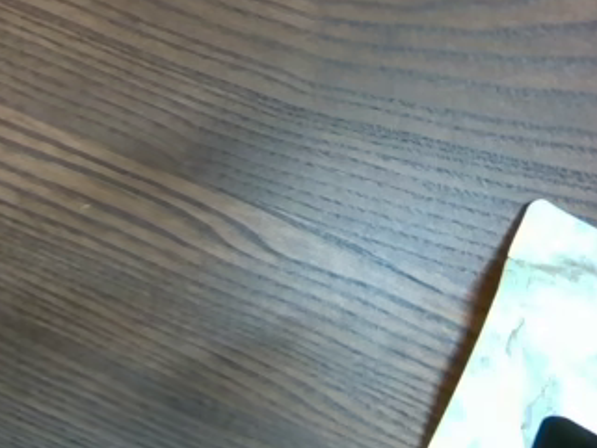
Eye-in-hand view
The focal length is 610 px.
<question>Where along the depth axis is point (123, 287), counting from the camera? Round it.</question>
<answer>22 cm.</answer>
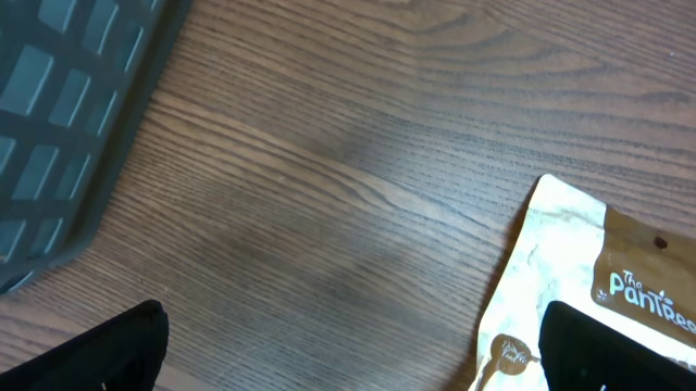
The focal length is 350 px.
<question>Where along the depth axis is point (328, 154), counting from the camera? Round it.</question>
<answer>23 cm.</answer>
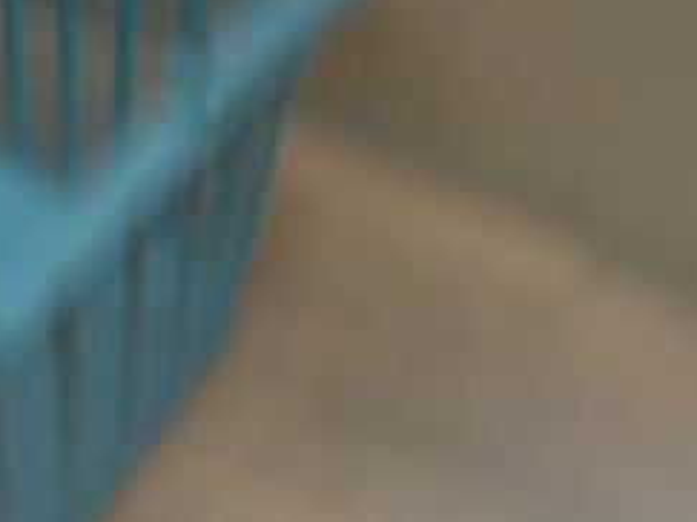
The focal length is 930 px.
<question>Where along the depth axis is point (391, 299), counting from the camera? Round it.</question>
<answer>58 cm.</answer>
